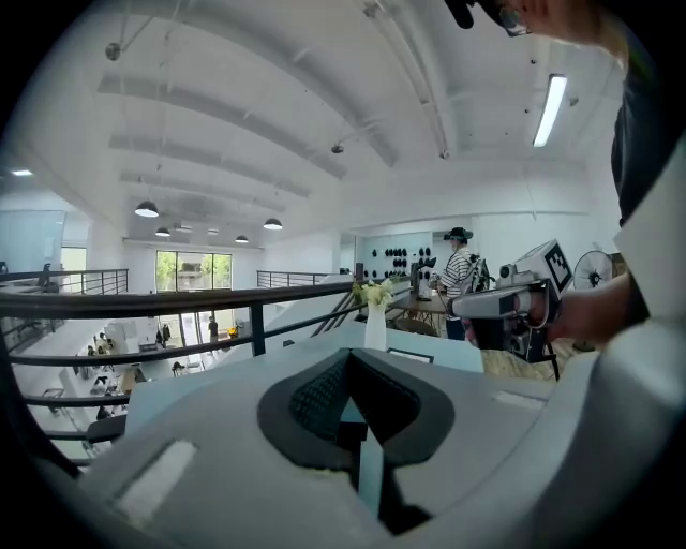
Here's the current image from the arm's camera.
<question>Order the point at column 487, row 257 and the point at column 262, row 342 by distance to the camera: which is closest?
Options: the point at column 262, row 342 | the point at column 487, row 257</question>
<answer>the point at column 262, row 342</answer>
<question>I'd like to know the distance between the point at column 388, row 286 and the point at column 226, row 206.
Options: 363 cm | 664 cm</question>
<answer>664 cm</answer>
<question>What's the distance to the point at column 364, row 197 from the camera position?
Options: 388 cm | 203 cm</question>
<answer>388 cm</answer>
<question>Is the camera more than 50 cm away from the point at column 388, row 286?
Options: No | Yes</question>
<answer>Yes</answer>
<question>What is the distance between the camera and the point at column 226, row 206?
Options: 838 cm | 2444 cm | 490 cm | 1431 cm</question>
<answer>490 cm</answer>
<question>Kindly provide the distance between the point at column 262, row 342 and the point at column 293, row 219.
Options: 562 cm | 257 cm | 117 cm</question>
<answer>562 cm</answer>
